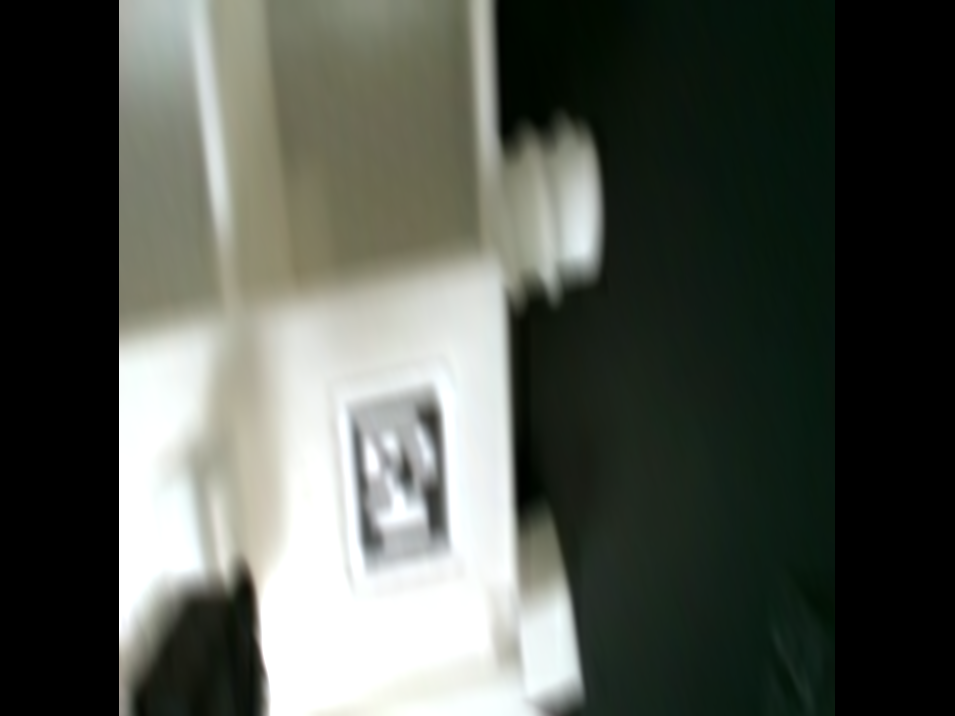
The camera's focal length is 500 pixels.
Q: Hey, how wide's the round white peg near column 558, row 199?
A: Looks like 2.5 centimeters.
